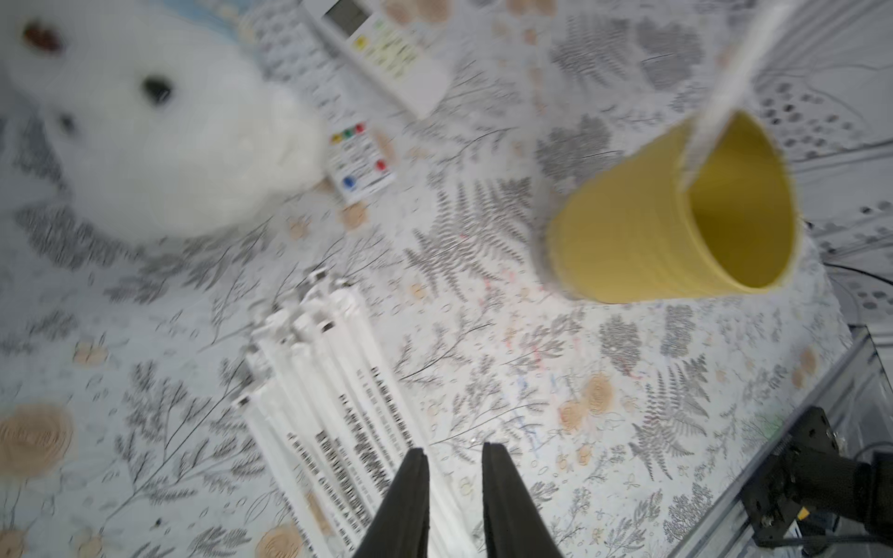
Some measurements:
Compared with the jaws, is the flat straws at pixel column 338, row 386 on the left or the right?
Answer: left
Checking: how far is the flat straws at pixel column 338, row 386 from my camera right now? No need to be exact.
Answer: 0.24 m
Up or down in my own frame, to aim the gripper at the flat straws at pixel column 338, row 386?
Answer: down
